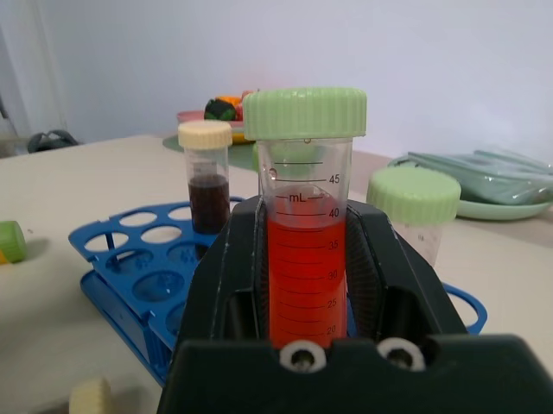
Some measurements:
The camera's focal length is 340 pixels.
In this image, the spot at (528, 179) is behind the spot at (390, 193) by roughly 25 cm.
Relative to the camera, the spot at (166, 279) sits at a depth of 20 cm.
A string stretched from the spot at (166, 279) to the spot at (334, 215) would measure 14 cm.
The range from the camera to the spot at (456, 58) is 49 cm.
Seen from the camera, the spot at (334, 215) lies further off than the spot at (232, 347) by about 4 cm.
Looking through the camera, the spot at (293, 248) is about 10 cm away.
